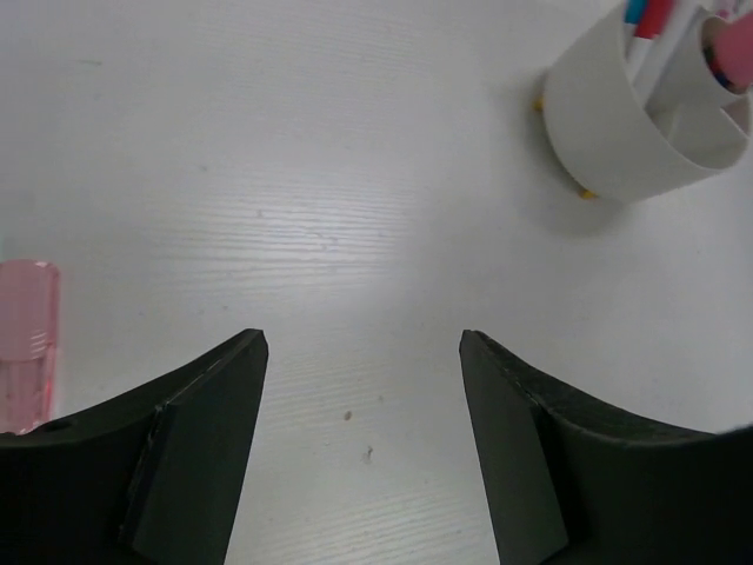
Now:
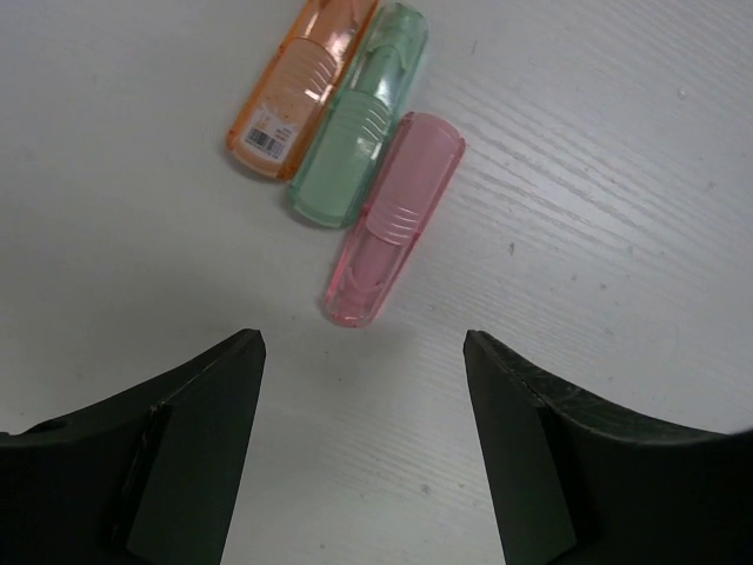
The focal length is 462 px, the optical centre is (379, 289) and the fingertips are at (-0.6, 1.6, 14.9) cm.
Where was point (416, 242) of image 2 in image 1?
[56, 347]
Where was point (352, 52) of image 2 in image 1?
out of view
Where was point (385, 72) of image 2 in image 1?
out of view
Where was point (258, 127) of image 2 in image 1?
out of view
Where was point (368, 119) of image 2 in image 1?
out of view
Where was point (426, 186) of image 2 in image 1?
[38, 306]
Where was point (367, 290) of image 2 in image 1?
[30, 402]
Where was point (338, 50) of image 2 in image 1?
out of view
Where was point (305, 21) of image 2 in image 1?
out of view
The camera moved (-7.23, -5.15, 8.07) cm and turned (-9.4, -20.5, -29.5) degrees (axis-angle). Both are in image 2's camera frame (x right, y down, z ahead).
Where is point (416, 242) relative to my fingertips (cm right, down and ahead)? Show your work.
In image 1: (56, 347)
Lens distortion: small
With the camera's turn undone = (56, 347) rotated by (9.4, 20.5, 29.5) degrees = (280, 165)
Disparity in x = 280 - 416 = -136 px
Pixels from centre = 280 - 379 = -99 px
Depth = (focal length · move right - pixels from centre · move ahead) / disparity = (462 · (-7.23) - (-99) · 8.07) / (-136) = (-3340.26 - (-798.93)) / (-136) = -2541.33 / (-136) = 18.7 cm
Right of the camera = (x - centre x) · depth / focal length = (416 - 379) · 18.7 / 462 = 1.5 cm
Down from the camera = (y - centre y) · depth / focal length = (242 - 289) · 18.7 / 462 = -1.9 cm
From the fingertips = (right, down, depth) - fingertips = (1.5, -1.9, 18.7) - (-0.6, 1.6, 14.9) = (2.1, -3.5, 3.8) cm
Between the fingers? no
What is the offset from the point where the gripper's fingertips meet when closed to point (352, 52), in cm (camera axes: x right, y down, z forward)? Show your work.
In image 1: out of view, so can't triangulate
Depth by eye ≈ 16.6 cm
Right of the camera = (x - centre x) · depth / focal length = (352 - 379) · 16.6 / 462 = -1.0 cm
Down from the camera = (y - centre y) · depth / focal length = (52 - 289) · 16.6 / 462 = -8.5 cm
From the fingertips = (right, down, depth) - fingertips = (-1.0, -8.5, 16.6) - (-0.6, 1.6, 14.9) = (-0.4, -10.1, 1.7) cm
Between the fingers? no
